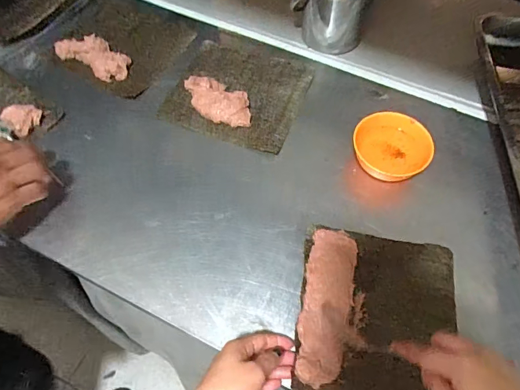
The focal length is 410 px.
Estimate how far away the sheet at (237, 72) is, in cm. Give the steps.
Opposite edges: (184, 74), (297, 112)
Real size: about 18.8 cm
Size in pixels = sqrt((297 - 184)^2 + (112 - 74)^2) = 119 px
Distance from the camera = focal length * real size / size in pixels = 410 * 18.8 / 119 = 64.8 cm
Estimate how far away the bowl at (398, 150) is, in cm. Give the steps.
Opposite edges: (352, 145), (434, 145)
Real size: about 11.4 cm
Size in pixels = 434 - 352 = 82 px
Distance from the camera = focal length * real size / size in pixels = 410 * 11.4 / 82 = 57.0 cm
